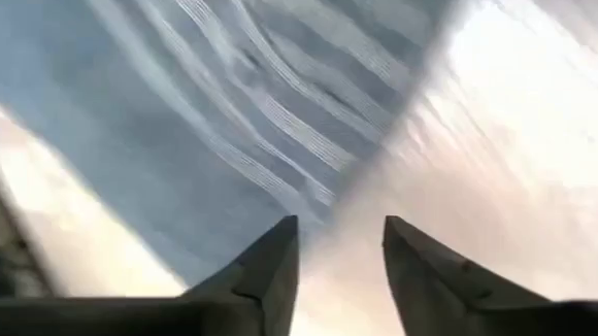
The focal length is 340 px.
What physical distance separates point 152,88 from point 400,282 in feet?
0.61

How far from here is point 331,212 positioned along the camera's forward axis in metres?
0.16

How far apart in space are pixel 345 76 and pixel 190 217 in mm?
122

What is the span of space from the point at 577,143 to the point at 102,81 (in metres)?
0.26

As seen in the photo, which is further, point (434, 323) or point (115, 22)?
point (115, 22)

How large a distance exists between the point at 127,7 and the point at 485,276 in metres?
0.24

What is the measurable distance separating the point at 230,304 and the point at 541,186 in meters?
0.13

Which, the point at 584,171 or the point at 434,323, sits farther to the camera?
the point at 584,171

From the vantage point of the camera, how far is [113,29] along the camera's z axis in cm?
21.8

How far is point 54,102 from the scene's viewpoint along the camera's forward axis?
0.25 meters

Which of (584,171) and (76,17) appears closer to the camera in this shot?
(584,171)

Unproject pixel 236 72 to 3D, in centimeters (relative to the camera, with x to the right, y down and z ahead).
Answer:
(-3.3, -5.1, 17.9)

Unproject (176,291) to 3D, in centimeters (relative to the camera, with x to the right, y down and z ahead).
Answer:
(-7.7, 7.8, 21.0)

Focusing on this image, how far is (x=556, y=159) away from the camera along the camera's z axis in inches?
4.72

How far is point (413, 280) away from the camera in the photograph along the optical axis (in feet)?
0.26

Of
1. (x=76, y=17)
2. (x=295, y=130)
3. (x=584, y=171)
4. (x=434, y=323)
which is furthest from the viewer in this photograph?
(x=76, y=17)

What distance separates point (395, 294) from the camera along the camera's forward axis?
91mm

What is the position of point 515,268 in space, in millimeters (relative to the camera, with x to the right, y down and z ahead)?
(86, 40, 128)

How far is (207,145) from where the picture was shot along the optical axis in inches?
7.53

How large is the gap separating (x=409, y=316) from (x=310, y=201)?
0.09 meters

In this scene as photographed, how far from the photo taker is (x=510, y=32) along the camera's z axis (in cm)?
12.4

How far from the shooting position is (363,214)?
154mm

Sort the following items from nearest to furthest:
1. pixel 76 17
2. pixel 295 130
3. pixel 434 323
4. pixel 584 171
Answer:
pixel 434 323, pixel 584 171, pixel 295 130, pixel 76 17
